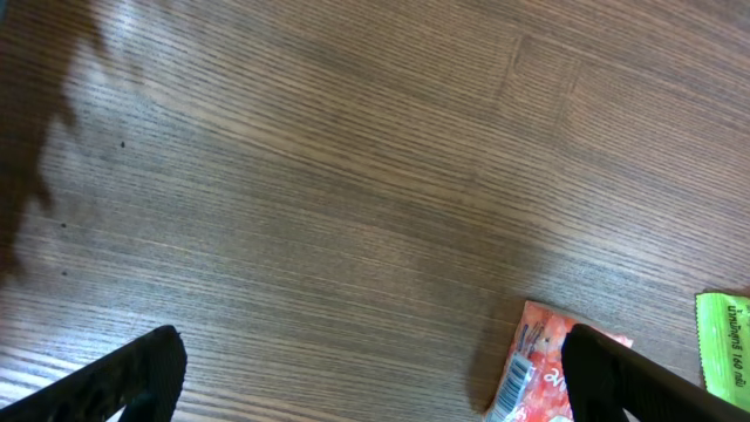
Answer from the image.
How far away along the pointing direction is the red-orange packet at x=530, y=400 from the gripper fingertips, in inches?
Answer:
2.4 inches
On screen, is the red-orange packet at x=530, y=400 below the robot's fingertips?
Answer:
yes
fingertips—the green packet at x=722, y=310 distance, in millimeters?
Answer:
246 millimeters
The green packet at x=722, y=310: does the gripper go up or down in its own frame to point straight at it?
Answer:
down
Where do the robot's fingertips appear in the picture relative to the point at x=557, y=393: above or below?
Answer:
above
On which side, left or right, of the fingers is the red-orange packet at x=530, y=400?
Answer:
right
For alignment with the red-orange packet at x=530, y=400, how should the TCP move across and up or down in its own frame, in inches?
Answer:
3.2 inches to the right; 4.0 inches down
